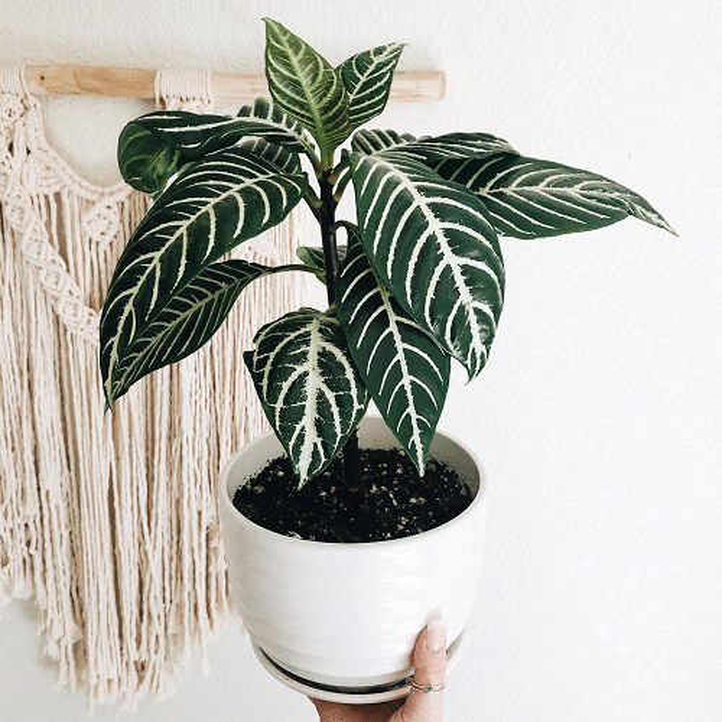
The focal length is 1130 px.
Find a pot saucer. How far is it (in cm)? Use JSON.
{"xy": [351, 692], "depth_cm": 69.3}
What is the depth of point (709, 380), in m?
0.988
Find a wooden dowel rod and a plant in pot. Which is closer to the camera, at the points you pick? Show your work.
Wooden dowel rod: at (218, 83), depth: about 88.7 cm
Plant in pot: at (342, 348), depth: about 62.7 cm
Depths: 62.7 < 88.7
Answer: plant in pot
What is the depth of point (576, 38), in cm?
90.2
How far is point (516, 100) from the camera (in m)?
0.923
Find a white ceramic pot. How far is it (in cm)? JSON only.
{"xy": [350, 584], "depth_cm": 64.0}
